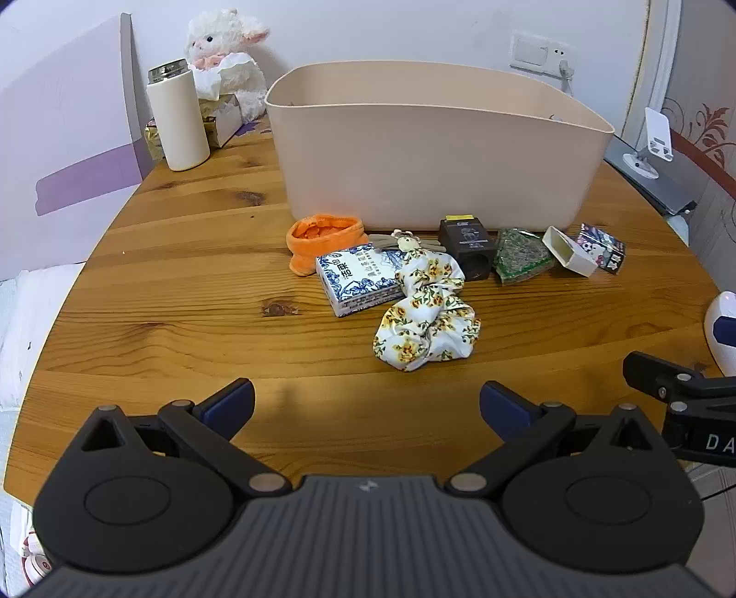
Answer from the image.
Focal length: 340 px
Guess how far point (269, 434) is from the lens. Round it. 0.18 m
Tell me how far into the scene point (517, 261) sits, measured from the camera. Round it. 0.24 m
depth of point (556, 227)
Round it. 0.29 m
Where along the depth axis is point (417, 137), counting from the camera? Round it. 0.22 m
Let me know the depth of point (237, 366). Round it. 0.21 m
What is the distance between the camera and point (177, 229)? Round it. 0.31 m
